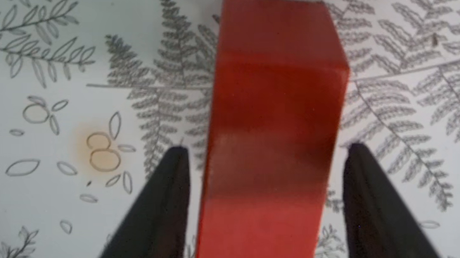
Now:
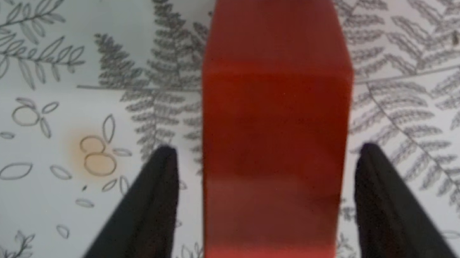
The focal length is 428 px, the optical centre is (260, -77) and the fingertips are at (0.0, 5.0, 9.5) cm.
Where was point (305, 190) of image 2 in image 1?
[296, 179]
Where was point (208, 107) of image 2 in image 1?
[215, 102]
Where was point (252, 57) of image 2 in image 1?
[255, 55]
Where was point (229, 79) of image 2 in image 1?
[233, 75]
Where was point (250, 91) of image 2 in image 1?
[252, 87]
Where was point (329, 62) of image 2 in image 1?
[326, 60]
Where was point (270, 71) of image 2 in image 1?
[274, 64]
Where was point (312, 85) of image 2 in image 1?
[309, 81]
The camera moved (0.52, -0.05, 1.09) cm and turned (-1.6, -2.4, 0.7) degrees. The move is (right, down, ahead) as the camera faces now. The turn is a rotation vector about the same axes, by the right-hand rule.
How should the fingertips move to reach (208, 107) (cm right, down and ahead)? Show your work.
In image 1: (215, 102)
Lens distortion: small
With the camera's turn undone = (215, 102) rotated by (1.6, 2.4, -0.7) degrees = (236, 88)
Shift in x = 236 - 208 = 28 px
Pixels from centre = 236 - 260 = -24 px
Depth = (focal length * move right - pixels from centre * move ahead) / shift = (428 * 0.52 - (-24) * 1.09) / 28 = (222.56 - (-26.16)) / 28 = 248.72 / 28 = 8.9 cm
Right of the camera: about -1.1 cm
Down from the camera: about 3.6 cm
From the fingertips = (right, down, depth) - fingertips = (-1.1, 3.6, 8.9) - (0.0, 5.0, 9.5) = (-1.1, -1.4, -0.6) cm
Between the fingers? maybe
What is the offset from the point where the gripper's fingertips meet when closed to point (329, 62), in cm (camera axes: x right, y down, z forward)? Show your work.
In image 1: (326, 60)
Lens distortion: small
With the camera's turn undone = (326, 60) rotated by (1.6, 2.4, -0.7) degrees = (345, 47)
Shift in x = 345 - 329 = 16 px
Pixels from centre = 345 - 260 = 85 px
Depth = (focal length * move right - pixels from centre * move ahead) / shift = (428 * 0.52 - 85 * 1.09) / 16 = (222.56 - 92.65) / 16 = 129.91 / 16 = 8.1 cm
Right of the camera = (x - centre x) * depth / focal length = (329 - 260) * 8.1 / 428 = 1.3 cm
Down from the camera = (y - centre y) * depth / focal length = (62 - (-77)) * 8.1 / 428 = 2.6 cm
From the fingertips = (right, down, depth) - fingertips = (1.3, 2.6, 8.1) - (0.0, 5.0, 9.5) = (1.3, -2.4, -1.4) cm
Between the fingers? no
